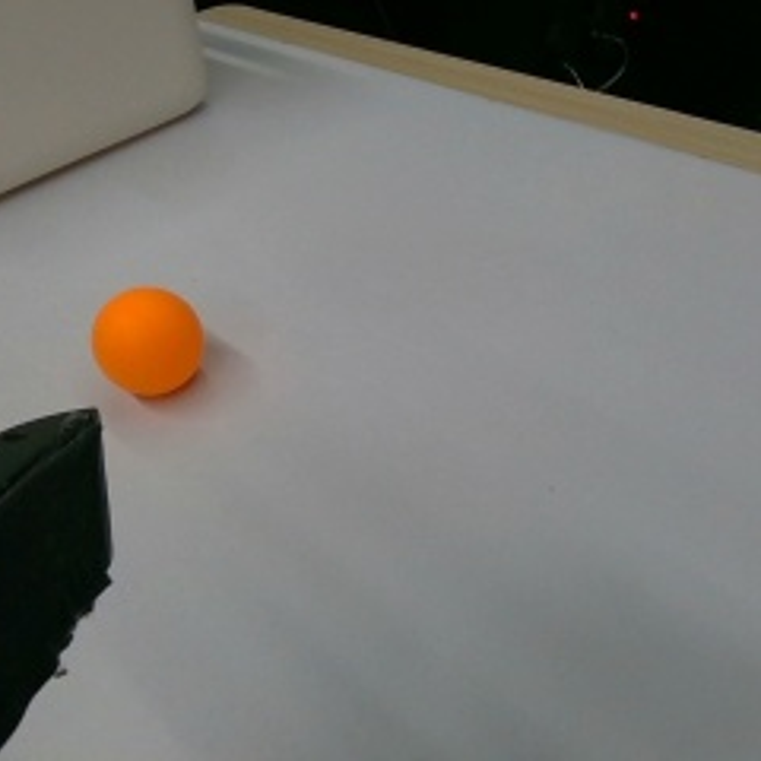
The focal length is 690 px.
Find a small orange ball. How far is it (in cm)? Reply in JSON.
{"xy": [147, 340], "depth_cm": 24.0}
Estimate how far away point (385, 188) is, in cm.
36.2
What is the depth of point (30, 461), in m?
0.068
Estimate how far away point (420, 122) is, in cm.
41.7
